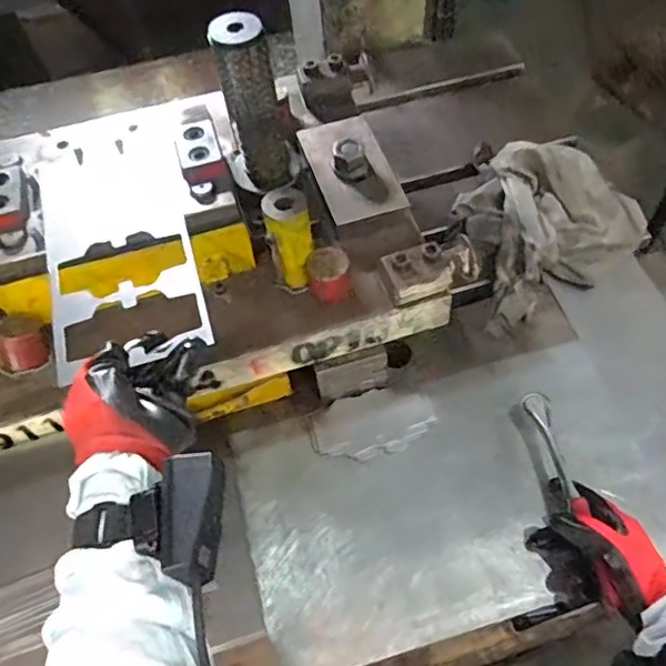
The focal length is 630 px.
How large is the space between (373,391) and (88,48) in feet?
6.194

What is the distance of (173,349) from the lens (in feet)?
1.609

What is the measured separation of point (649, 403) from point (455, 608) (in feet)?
1.034

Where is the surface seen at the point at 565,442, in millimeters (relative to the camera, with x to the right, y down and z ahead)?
(253, 119, 667)

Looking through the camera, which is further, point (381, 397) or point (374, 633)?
point (381, 397)

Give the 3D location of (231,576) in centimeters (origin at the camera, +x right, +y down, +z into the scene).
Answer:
(-10.1, 24.4, 62.4)

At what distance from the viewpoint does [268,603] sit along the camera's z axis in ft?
1.930

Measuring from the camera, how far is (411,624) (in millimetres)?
572

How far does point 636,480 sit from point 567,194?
37.6 cm

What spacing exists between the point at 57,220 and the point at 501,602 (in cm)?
54.1

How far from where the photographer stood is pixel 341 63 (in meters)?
0.770

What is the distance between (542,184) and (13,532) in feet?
2.344

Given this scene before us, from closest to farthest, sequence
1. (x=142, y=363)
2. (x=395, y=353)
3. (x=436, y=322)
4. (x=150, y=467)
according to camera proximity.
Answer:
(x=150, y=467), (x=142, y=363), (x=436, y=322), (x=395, y=353)

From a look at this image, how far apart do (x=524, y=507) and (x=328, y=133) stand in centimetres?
45.7

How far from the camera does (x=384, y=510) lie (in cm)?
62.4

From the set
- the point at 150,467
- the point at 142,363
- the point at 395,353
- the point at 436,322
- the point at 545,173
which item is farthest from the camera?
the point at 545,173

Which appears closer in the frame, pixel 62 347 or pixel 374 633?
pixel 62 347

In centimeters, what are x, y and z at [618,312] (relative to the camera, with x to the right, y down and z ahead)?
(34.1, -2.4, 73.7)

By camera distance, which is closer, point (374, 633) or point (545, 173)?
point (374, 633)

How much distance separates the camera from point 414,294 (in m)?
0.603

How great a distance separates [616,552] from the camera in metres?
0.502

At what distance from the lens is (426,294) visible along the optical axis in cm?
60.4

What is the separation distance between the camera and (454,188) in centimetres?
89.0
